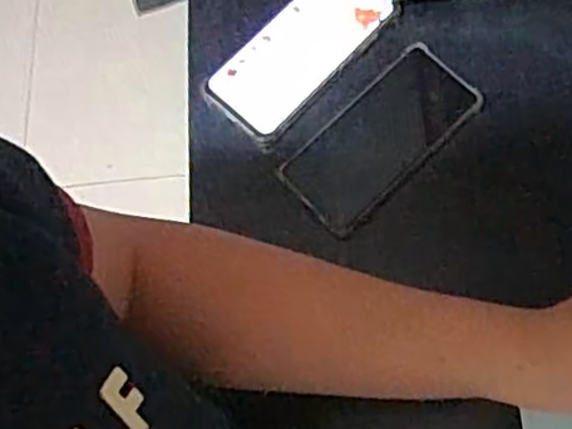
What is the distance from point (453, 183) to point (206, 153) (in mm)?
197

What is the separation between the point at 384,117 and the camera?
0.60 meters

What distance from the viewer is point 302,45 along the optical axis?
0.62m

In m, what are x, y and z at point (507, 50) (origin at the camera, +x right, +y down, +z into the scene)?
(0.185, -0.136, 0.599)

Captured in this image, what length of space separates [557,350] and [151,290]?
19.3 centimetres

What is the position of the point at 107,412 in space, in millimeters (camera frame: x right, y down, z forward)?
(-56, 63, 264)

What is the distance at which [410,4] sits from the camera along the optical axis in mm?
612

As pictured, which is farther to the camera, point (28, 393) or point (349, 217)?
point (349, 217)

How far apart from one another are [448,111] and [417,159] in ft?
0.16

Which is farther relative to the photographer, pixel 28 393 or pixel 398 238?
pixel 398 238

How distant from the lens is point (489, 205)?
1.895 feet

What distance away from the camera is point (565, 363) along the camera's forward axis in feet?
1.09

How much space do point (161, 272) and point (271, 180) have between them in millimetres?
218

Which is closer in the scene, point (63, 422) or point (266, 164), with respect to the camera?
point (63, 422)

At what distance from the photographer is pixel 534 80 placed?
1.944ft

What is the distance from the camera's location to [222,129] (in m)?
0.61

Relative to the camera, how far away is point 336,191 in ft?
1.93

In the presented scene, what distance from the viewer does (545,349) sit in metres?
0.34

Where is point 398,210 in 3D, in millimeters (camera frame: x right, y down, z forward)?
(89, -4, 586)

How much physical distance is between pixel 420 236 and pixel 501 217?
65 mm

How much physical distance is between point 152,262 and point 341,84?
0.28m
